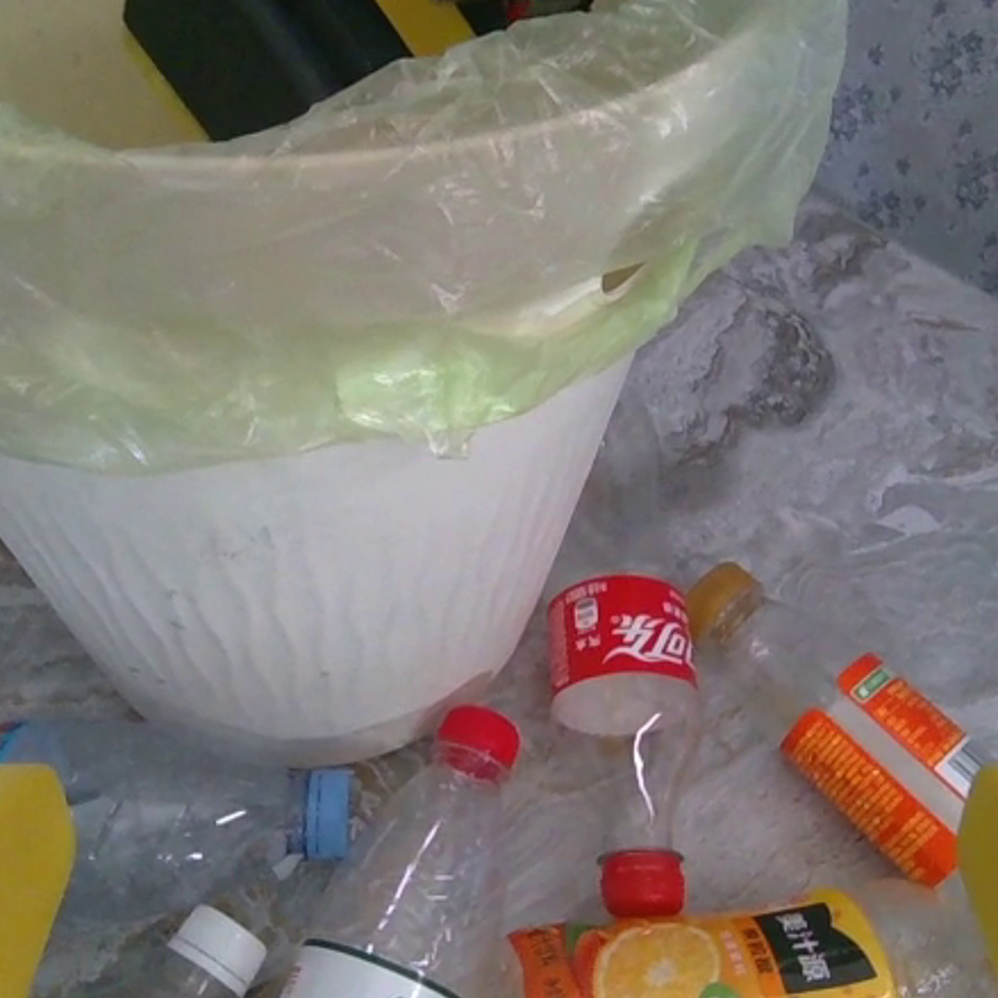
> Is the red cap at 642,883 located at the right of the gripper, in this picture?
Yes.
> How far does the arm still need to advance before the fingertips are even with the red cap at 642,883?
157 millimeters.
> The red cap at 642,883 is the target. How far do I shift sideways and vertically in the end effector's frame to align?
Right: 48 millimeters and down: 196 millimeters.
